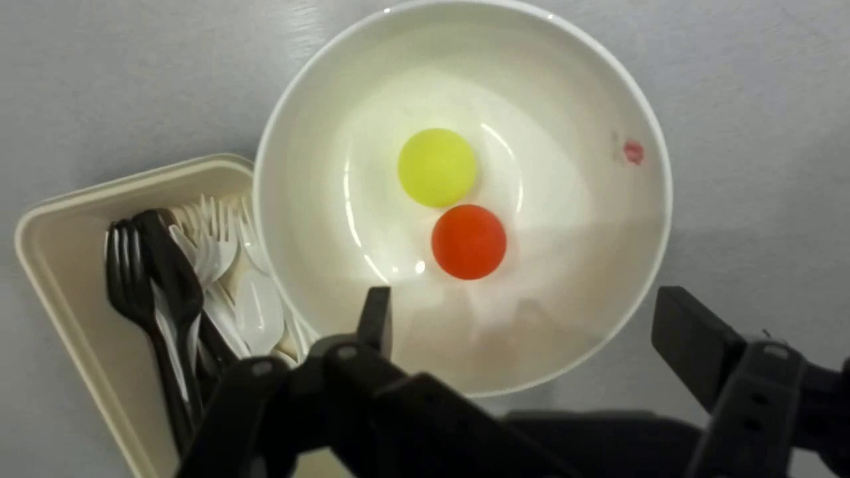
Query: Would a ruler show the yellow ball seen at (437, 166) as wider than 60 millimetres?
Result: No
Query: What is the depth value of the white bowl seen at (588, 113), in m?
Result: 0.218 metres.
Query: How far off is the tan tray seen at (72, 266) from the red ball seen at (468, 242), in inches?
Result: About 9.1 inches apart.
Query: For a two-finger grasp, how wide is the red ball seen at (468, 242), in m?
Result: I'd estimate 0.042 metres.
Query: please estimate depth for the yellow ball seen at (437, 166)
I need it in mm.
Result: Roughly 256 millimetres from the viewpoint.
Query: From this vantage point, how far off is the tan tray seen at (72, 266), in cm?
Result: It's 28.6 centimetres away.
